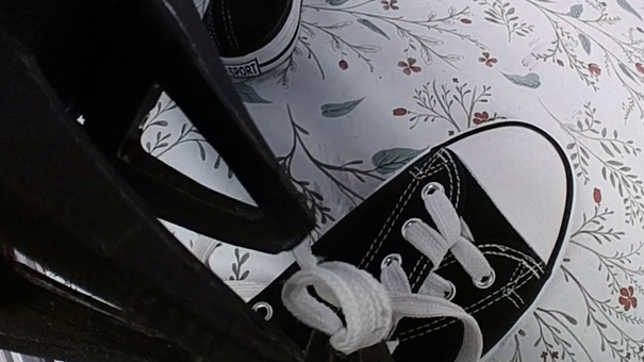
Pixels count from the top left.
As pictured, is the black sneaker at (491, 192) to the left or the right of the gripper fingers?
Right.
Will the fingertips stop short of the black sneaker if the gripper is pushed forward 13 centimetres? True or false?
False.
